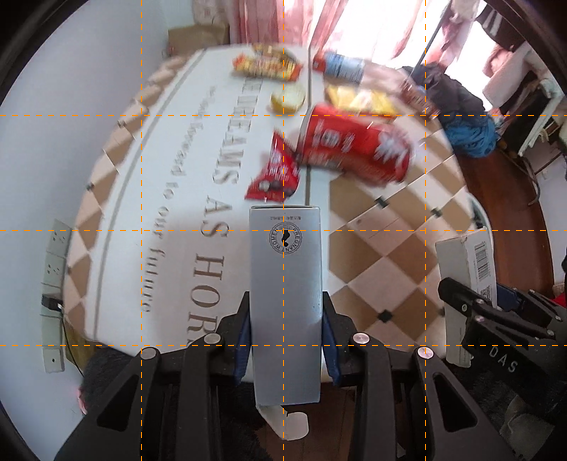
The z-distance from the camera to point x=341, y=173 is 22.3 cm.
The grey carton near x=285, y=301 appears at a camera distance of 9.7 cm.
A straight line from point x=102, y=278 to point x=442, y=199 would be 42.0 cm long.
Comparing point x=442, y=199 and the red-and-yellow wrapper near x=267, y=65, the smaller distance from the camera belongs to point x=442, y=199.
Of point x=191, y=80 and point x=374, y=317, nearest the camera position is point x=374, y=317.
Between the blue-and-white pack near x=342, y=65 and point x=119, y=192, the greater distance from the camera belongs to the blue-and-white pack near x=342, y=65.
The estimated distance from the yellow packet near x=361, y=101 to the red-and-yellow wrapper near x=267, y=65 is 15.9 cm.
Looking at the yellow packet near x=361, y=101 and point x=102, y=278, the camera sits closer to point x=102, y=278.
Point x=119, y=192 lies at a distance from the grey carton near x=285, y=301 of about 24.4 cm.
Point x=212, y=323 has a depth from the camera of 17.3 cm.
